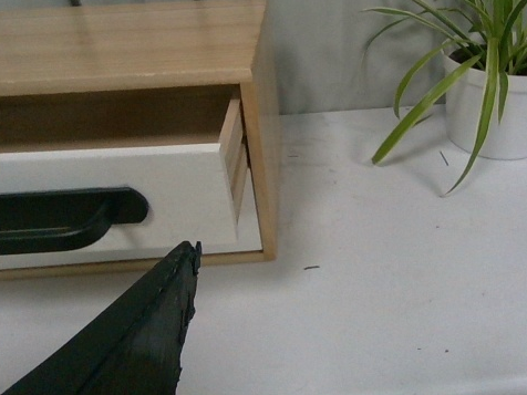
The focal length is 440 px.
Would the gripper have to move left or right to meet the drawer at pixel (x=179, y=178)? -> Left
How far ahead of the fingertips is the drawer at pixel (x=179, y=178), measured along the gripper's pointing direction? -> About 15.2 cm
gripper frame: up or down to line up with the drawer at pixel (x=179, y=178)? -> Down
